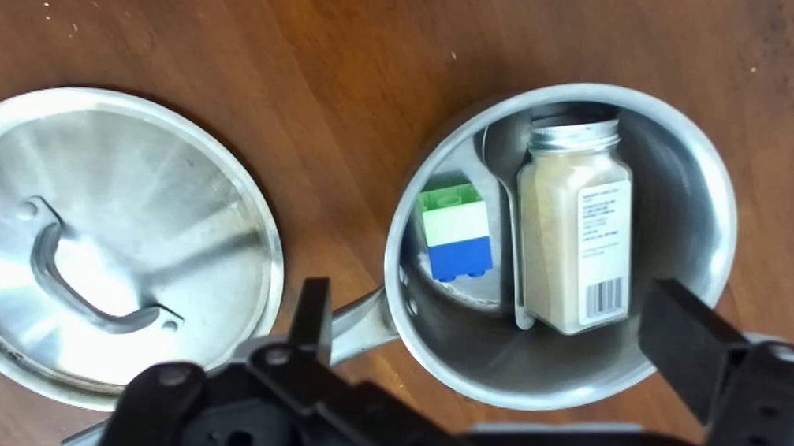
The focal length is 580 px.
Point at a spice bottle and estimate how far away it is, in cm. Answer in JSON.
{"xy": [573, 237], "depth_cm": 27.4}
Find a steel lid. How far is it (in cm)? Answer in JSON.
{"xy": [7, 277], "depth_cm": 32.8}
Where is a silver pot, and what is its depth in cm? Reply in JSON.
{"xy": [723, 205], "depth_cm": 24.9}
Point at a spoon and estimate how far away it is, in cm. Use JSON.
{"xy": [512, 246], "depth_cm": 31.1}
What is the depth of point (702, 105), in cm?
31.6
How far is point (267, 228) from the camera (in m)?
0.318
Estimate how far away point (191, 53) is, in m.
0.289
